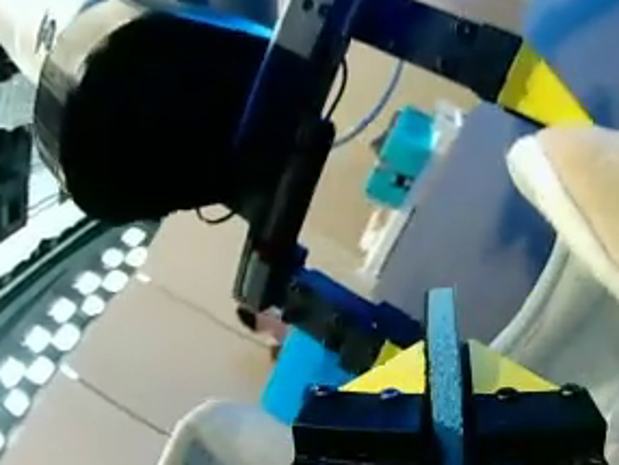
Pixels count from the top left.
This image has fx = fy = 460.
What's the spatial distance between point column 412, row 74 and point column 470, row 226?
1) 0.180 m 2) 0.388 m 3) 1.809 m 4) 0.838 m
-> 3
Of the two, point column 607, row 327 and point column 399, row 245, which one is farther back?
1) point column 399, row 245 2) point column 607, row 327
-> 1
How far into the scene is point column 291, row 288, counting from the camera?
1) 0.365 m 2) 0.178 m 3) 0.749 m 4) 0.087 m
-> 2
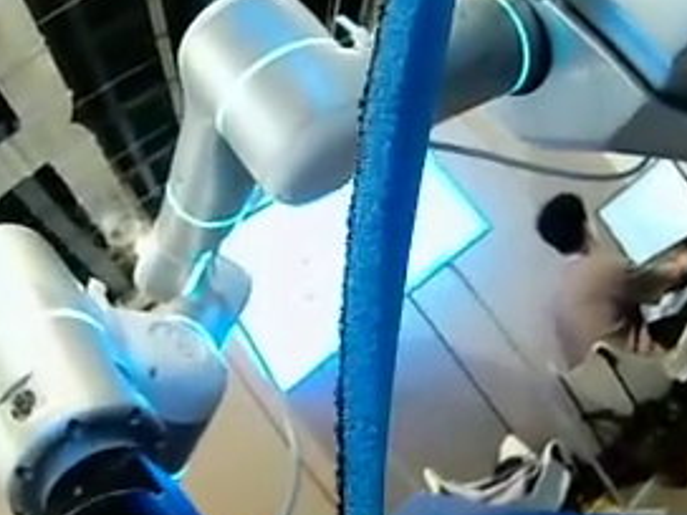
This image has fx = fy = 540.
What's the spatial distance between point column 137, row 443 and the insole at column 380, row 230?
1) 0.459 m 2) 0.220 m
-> 2
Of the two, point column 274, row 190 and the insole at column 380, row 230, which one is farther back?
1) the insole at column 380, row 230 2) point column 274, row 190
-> 2
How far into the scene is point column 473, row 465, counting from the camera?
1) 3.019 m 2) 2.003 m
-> 2
